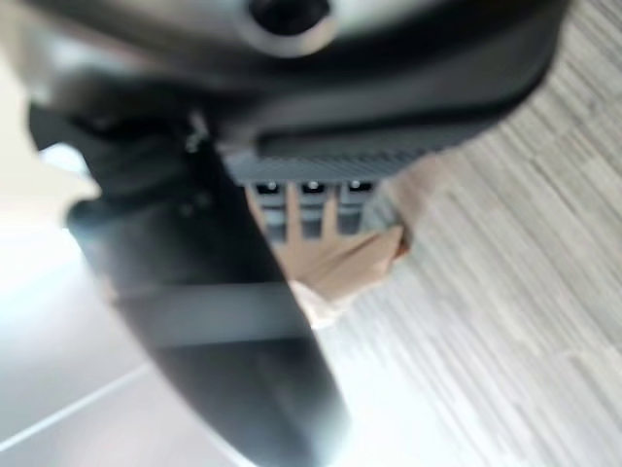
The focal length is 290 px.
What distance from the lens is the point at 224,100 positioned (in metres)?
0.056

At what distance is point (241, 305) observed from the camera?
7.0cm

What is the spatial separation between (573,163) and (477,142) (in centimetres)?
22.1

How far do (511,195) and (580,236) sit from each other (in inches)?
6.81

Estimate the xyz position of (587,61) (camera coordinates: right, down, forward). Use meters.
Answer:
(0.517, -0.338, 0.533)

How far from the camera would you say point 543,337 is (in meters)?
0.841

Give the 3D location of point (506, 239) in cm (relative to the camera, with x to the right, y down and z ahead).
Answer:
(55.0, -1.1, 81.7)

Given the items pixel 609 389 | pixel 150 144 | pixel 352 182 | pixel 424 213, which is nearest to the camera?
pixel 150 144

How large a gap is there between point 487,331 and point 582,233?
0.484 m

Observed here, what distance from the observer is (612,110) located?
53.0cm

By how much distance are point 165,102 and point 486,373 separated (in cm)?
135.6

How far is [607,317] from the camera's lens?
675 millimetres

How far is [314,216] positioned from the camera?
139 millimetres

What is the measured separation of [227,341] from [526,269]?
0.959 m

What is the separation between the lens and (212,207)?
6.5 centimetres

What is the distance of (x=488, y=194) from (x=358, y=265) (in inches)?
17.24

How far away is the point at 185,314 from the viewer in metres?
0.066

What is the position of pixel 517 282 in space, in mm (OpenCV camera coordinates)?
(598, 112, 844)

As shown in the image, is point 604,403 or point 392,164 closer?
point 392,164

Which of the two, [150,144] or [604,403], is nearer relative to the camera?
[150,144]

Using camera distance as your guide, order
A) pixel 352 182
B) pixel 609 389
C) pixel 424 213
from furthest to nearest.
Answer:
pixel 424 213, pixel 609 389, pixel 352 182

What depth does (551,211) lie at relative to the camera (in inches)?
27.24

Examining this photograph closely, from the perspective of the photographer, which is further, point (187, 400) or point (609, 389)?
point (609, 389)
